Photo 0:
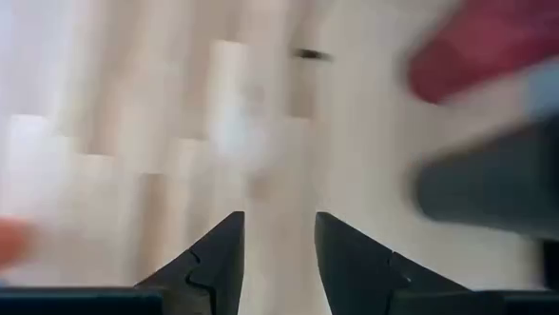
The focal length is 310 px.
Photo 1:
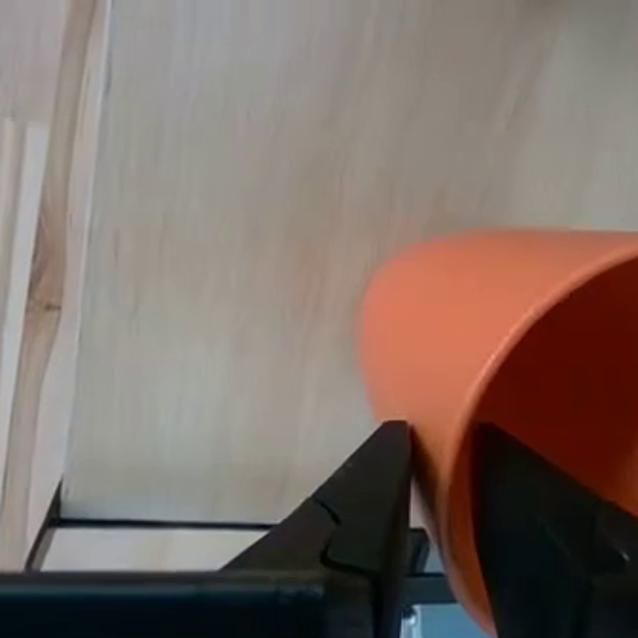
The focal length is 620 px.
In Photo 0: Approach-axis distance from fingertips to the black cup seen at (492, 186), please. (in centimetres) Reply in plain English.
The along-axis distance from the fingertips to the black cup seen at (492, 186) works out to 9 cm.

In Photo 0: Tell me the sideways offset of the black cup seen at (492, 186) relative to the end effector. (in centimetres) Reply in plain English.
Laterally, the black cup seen at (492, 186) lies away from the gripper tips by 15 cm to the right.

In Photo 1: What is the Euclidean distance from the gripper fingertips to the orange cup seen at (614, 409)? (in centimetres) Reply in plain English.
From the end effector fingertips to the orange cup seen at (614, 409) it is 6 cm.

